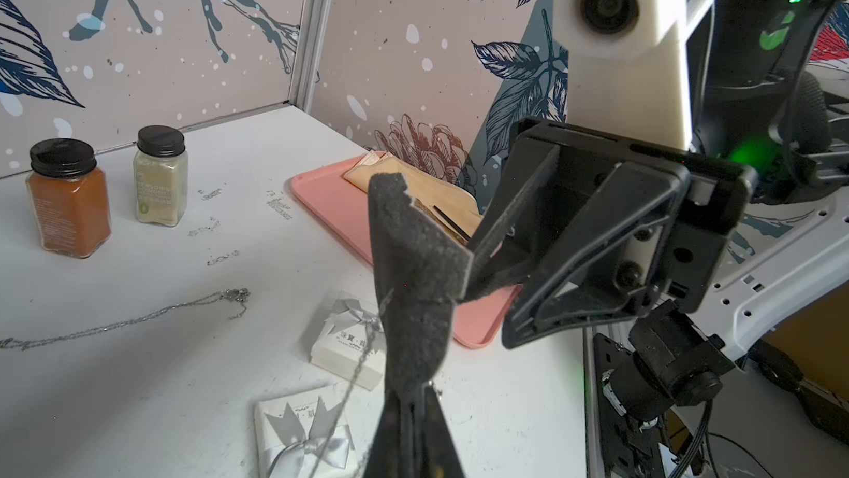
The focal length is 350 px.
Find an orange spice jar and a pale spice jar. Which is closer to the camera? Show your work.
Orange spice jar: pixel (67, 185), depth ≈ 31.3 cm
Pale spice jar: pixel (160, 157), depth ≈ 37.3 cm
Comparison: 31.3 < 37.3
Answer: orange spice jar
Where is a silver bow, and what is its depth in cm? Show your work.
Pixel: (284, 455)
Endpoints: (263, 453), (349, 432)
Size in the image = sqrt((349 - 263)^2 + (453 - 432)^2) = 89 px
Physical size ≈ 6.9 cm
Distance from the camera = focal length * physical size / size in the image = 350 * 6.9 / 89 = 27.1 cm
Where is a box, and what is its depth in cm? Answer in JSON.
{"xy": [295, 419], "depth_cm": 29.6}
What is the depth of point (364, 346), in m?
0.355
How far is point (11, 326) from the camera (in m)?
0.292
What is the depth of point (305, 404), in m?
0.309
